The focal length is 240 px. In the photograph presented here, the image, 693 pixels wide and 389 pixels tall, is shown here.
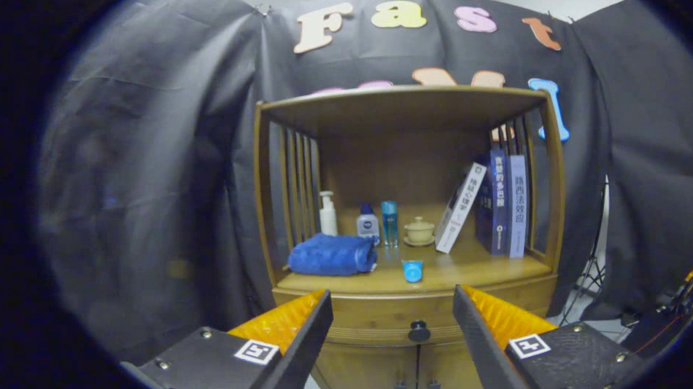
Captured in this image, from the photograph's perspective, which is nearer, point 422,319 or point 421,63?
point 422,319

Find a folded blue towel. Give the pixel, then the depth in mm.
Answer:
(331,255), 455 mm

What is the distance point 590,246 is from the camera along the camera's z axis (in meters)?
0.621

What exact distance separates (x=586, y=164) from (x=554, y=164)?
0.635m

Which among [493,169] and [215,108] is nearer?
[493,169]

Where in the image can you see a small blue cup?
[412, 269]

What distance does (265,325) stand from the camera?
9.6 centimetres

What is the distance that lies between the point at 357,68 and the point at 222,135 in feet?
1.824

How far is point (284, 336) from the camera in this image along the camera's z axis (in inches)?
3.47

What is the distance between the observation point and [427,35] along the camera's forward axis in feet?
2.349

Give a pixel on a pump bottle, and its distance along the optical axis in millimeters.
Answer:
(327,213), 648 millimeters

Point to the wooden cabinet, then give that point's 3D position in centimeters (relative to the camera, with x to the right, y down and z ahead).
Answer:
(555, 170), at (36.6, -5.5, 30.3)

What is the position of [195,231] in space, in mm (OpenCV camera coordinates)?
(-481, 123, 630)

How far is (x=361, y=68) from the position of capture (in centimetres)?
76.9

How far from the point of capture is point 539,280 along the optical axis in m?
0.302

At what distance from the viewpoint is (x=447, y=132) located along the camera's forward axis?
0.668 m

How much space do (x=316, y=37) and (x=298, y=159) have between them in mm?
709

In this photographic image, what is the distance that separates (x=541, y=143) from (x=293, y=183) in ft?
2.774

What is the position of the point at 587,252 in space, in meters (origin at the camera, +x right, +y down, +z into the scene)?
(1.070, 0.305, 0.629)

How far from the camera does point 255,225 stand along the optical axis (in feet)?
2.633

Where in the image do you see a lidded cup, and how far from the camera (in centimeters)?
(420, 230), 59.6 centimeters

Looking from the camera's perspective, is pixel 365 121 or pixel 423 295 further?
pixel 365 121
